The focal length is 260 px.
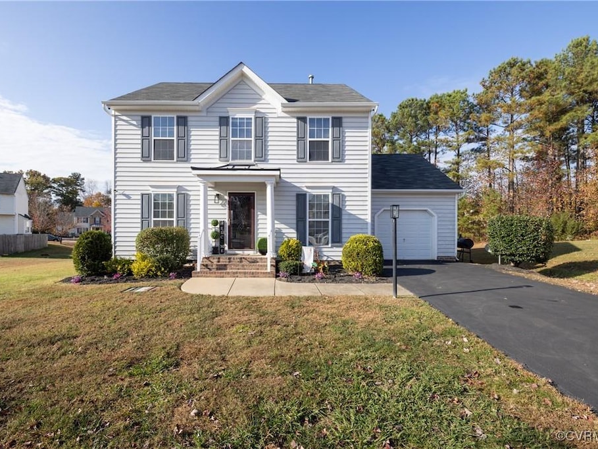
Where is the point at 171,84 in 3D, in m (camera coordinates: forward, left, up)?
(11.28, 5.67, 6.16)

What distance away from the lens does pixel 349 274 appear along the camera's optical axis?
8.36 meters

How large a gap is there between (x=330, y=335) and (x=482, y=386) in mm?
1914

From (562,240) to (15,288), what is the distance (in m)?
25.1

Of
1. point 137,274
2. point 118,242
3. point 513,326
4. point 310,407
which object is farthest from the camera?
point 118,242

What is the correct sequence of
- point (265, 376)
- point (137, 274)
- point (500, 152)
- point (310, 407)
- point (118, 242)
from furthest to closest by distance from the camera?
point (500, 152) > point (118, 242) > point (137, 274) > point (265, 376) > point (310, 407)

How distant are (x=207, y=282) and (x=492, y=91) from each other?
24.8m

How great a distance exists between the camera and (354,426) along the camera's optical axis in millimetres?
2379

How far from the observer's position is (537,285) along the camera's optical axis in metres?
7.48

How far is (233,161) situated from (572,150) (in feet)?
81.4

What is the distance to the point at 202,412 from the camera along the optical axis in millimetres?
2488

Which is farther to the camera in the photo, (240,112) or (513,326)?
(240,112)

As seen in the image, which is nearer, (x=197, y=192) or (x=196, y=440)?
(x=196, y=440)

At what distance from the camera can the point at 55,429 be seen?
2227 millimetres

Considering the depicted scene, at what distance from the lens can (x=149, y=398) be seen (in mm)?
2650

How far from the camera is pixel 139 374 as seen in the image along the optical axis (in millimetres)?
3042

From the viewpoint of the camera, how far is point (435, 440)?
7.46 ft

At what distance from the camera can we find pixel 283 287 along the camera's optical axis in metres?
7.12

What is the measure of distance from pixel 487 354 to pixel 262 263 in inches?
260

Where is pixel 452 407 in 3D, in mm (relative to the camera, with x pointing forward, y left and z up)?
(2663, -1485, -1785)

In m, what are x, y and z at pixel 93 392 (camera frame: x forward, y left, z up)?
(2.70, 2.22, -1.80)

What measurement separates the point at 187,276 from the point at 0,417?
5.82 metres

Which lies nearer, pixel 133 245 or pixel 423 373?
pixel 423 373
